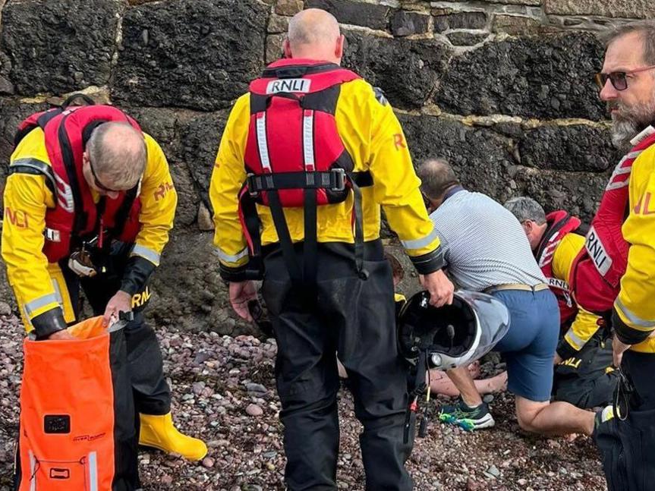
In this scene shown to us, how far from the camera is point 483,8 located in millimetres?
5340

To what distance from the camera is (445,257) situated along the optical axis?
4.15m

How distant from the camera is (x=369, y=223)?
322cm

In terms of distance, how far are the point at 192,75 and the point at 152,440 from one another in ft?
8.37

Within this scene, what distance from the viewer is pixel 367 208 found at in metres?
3.21

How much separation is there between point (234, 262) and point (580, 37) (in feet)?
9.78

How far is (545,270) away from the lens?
4539mm

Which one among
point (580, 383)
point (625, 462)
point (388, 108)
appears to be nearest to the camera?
point (625, 462)

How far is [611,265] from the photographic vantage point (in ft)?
8.76

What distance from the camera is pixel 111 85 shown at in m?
5.55

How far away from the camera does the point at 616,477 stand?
267 centimetres

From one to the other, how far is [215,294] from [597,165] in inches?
99.2

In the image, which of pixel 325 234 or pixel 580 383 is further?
pixel 580 383

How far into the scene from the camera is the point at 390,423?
3.19 m

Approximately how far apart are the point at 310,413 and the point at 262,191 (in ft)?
2.81

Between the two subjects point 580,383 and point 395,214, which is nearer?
point 395,214

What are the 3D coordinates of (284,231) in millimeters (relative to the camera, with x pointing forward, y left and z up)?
(3137, 156, 53)

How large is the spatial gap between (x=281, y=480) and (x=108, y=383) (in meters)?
1.05

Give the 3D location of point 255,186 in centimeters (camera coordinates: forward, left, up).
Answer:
(315, 27, 22)

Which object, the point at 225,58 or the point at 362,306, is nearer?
the point at 362,306

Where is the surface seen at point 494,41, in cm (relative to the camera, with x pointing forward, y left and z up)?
(537, -103, 126)

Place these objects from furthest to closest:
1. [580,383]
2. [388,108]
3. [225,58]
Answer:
[225,58] → [580,383] → [388,108]

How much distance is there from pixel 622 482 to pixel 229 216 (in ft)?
5.49
